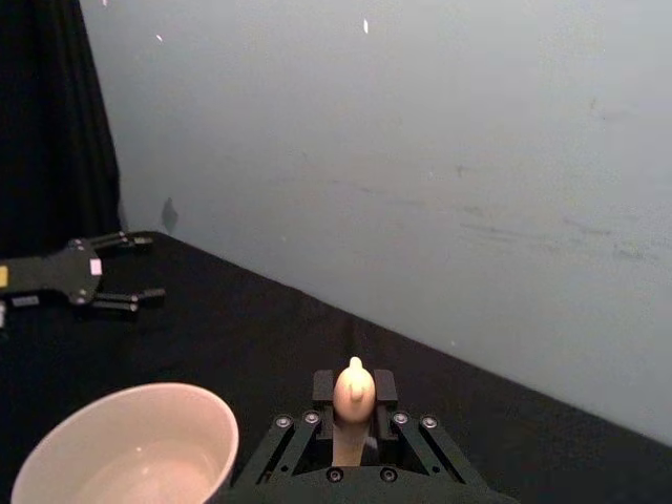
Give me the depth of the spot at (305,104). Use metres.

I'd say 0.538 m.

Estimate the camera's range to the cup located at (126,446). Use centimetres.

I'd say 31.9 cm.

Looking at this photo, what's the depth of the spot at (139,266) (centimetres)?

I'd estimate 72.5 cm.

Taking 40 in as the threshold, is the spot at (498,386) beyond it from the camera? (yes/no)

No.

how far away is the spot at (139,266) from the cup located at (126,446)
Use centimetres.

About 46.3 cm, straight-line.

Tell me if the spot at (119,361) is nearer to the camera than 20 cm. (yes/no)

No.

